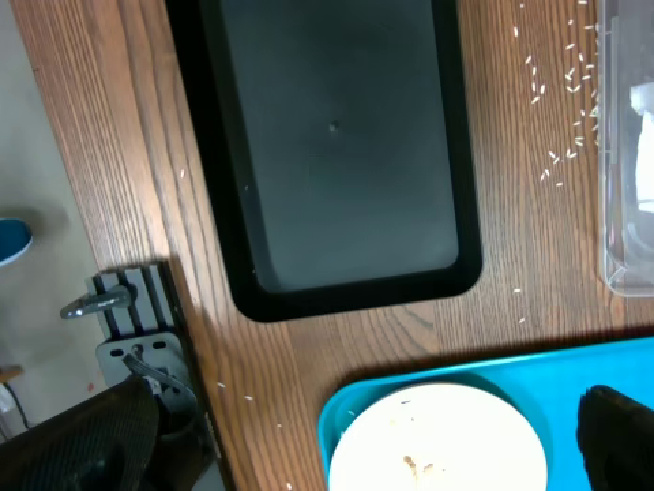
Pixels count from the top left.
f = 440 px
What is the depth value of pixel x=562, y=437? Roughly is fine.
15 in
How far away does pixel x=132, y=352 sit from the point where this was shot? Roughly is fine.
14 in
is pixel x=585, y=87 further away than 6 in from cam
yes
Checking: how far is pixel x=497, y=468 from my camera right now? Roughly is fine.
15 in
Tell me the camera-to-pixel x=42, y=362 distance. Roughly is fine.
53 in
